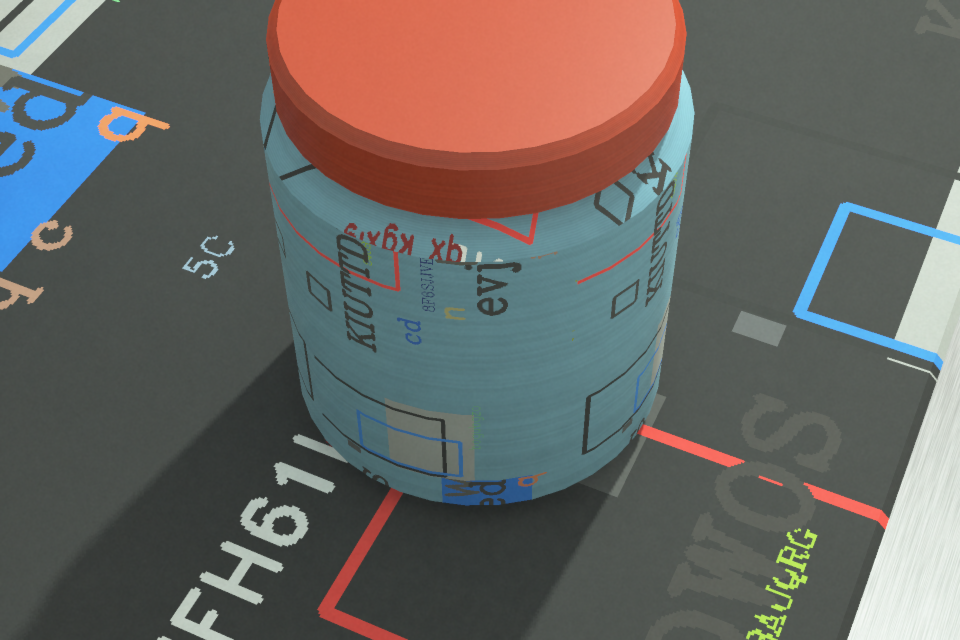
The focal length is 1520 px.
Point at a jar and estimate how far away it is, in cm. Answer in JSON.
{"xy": [477, 230], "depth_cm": 25.1}
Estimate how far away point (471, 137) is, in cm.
24.2
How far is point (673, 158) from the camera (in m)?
0.266
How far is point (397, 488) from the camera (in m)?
0.309
